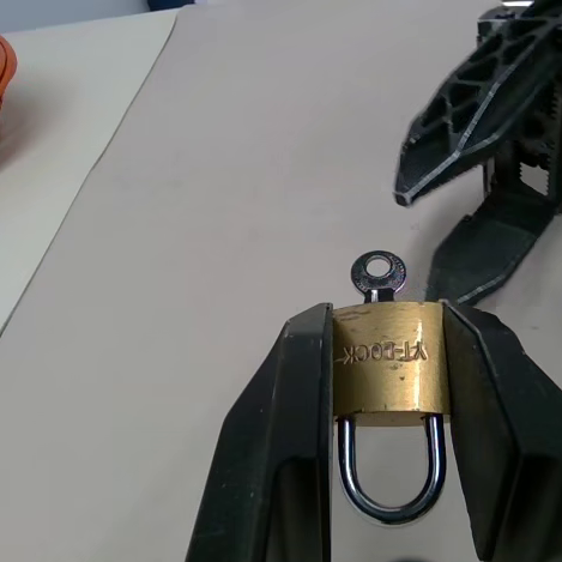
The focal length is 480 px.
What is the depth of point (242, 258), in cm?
26.4
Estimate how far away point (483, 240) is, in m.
0.168
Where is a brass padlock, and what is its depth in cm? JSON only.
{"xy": [388, 358], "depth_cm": 8.9}
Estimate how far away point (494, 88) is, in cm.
12.6
